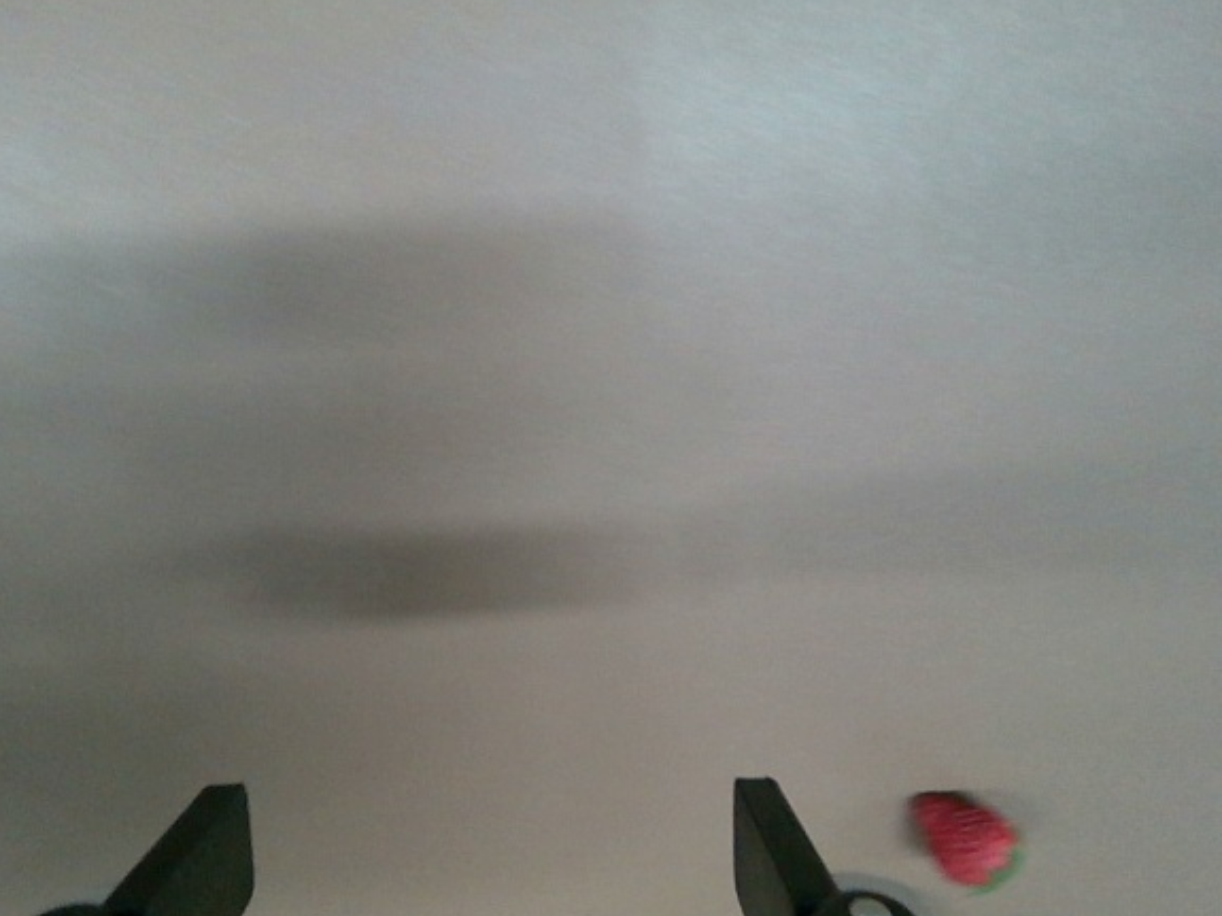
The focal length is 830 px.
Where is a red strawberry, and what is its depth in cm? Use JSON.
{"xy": [974, 842], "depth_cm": 30.3}
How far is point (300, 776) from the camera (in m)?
0.320
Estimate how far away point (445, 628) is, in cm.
29.6
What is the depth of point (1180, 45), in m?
0.227
